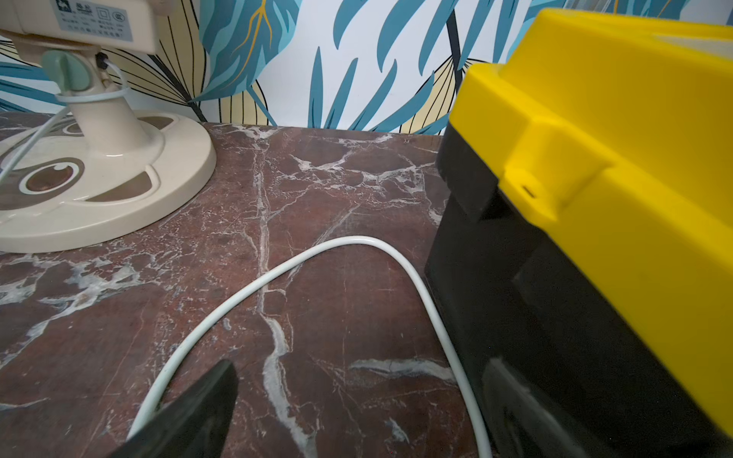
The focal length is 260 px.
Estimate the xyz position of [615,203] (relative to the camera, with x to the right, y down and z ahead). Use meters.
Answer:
(0.069, -0.005, 0.069)

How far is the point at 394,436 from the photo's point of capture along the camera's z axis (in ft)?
0.509

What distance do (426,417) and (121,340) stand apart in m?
0.211

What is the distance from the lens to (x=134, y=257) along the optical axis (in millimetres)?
221

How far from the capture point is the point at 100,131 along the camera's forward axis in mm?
247

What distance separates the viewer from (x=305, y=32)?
35.4cm

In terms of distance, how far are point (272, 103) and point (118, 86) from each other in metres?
0.198

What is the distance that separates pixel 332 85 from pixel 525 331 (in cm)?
39.6

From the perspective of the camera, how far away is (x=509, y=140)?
0.335 ft

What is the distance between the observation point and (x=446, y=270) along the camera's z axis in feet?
0.603

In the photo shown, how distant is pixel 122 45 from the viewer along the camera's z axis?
0.210 m

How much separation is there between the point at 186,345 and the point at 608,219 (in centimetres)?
22.6

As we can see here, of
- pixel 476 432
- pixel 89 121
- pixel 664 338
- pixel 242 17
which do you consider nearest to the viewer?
pixel 664 338

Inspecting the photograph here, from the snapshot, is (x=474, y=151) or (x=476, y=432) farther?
(x=476, y=432)

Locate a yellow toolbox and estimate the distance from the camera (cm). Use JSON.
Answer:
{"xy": [595, 159], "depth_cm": 7.9}

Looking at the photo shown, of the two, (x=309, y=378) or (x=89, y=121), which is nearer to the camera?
(x=309, y=378)

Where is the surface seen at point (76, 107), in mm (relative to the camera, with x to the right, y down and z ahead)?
(-256, -98, 231)

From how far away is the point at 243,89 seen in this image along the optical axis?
393 mm
